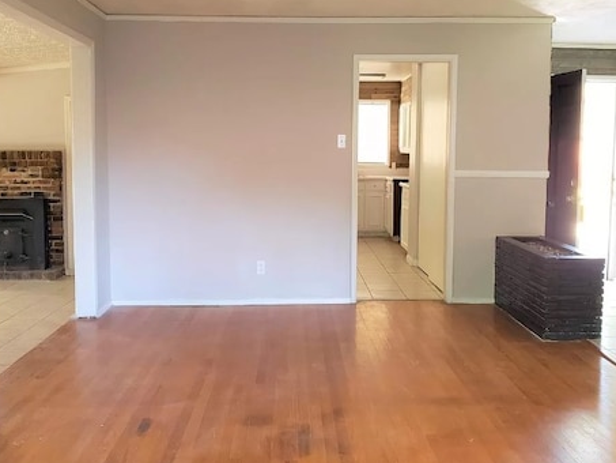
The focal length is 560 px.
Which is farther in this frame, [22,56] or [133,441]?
[22,56]

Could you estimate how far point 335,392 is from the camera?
3107 millimetres

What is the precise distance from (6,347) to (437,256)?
11.9 ft

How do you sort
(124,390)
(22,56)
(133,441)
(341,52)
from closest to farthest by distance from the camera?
1. (133,441)
2. (124,390)
3. (341,52)
4. (22,56)

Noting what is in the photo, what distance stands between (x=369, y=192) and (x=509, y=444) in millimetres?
6049

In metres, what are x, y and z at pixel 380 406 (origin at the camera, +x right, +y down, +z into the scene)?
(0.37, 0.90, 2.95)

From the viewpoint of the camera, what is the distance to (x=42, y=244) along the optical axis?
5.96 m

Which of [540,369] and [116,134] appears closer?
[540,369]

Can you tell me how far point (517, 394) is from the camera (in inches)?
122

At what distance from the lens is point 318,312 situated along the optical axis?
4575 mm

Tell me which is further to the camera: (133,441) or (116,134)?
(116,134)

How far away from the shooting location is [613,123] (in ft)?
19.0

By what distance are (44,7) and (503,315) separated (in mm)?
3956

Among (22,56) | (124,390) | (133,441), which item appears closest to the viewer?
(133,441)

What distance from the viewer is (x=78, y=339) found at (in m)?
3.95

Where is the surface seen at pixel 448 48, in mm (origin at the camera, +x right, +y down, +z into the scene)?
(1168, -1527, 4537)

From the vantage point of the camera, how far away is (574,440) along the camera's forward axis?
2620 millimetres

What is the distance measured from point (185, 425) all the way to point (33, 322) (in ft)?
7.49

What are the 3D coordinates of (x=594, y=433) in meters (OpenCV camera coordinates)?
(1.36, 0.95, 2.68)

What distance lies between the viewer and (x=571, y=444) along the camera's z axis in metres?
2.59

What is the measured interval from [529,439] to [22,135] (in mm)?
5822

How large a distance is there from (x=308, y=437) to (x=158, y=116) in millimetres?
2987

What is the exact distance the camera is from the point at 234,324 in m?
4.26
